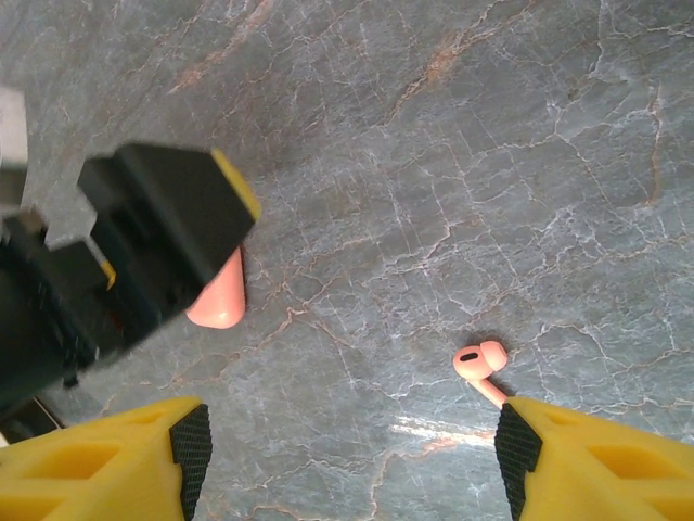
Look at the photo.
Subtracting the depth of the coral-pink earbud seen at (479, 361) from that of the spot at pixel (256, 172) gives 67 mm.
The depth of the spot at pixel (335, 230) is 226 mm.
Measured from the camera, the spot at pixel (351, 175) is 217 mm away.
